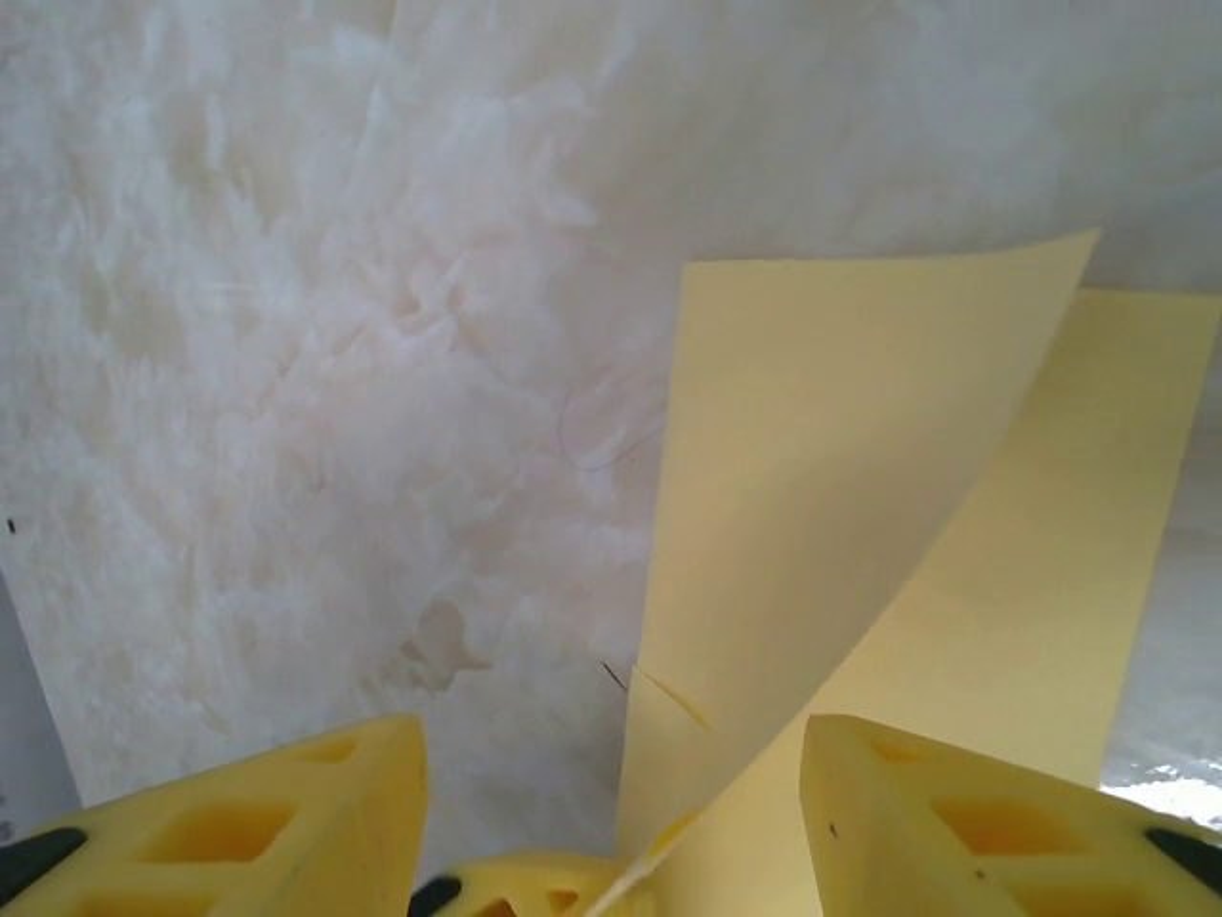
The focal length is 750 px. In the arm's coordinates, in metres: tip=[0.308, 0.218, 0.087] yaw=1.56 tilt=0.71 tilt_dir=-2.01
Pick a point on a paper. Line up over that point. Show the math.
Paper: pixel (999, 650)
Spot straight below the gripper: (852, 582)
Error right in the picture: about 0.028 m
Error up in the picture: about -0.008 m
Picture right, in the arm's axes = (cos(yaw), sin(yaw)) = (cos(1.56), sin(1.56)) = (0.011, 1.000)
Picture up, in the arm's axes = (-sin(yaw), cos(yaw)) = (-1.000, 0.011)
Move = error right * picture right + error up * picture up = 0.028 * (0.011, 1.000) + (-0.008) * (-1.000, 0.011) = (0.008, 0.028) m
New position = tip + move = (0.308, 0.218) + (0.008, 0.028) = (0.316, 0.246) m
Length of the move = sqrt(0.008^2 + 0.028^2) = 0.029 m
Lined up before the move (within 0.02 m)? 0.029 >= 0.02, so no
